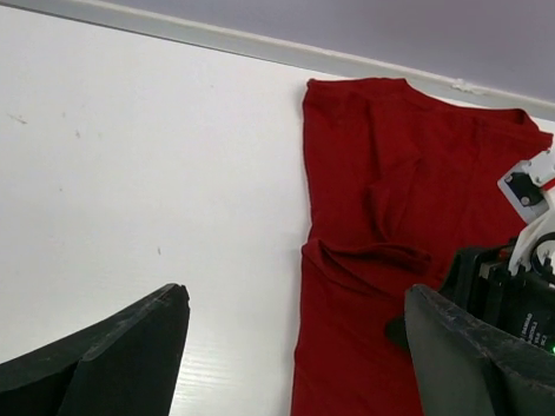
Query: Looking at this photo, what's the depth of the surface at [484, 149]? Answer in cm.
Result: 51.7 cm
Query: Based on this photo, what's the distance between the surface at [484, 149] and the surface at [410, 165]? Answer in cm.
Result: 10.7 cm
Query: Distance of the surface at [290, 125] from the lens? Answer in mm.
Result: 503 mm
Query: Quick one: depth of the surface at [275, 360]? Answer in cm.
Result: 39.8 cm
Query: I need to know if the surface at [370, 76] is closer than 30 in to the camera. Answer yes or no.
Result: Yes
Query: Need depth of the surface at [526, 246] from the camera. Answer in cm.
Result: 28.5 cm
